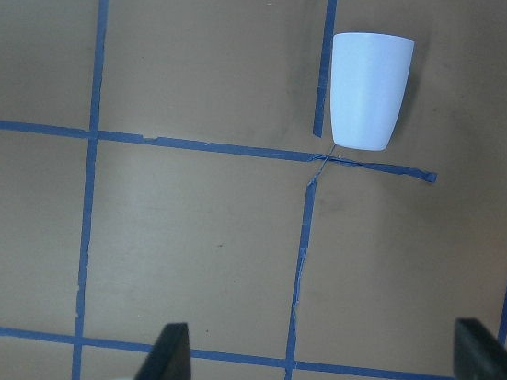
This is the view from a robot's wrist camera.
Q1. Is the cup seen at <370, 68> further left than the gripper is? Yes or no?
A1. No

Q2. Please tell me how far I should go up or down in the gripper frame to center on the cup seen at <370, 68>. In inches, please. Round it.
A2. 5 inches up

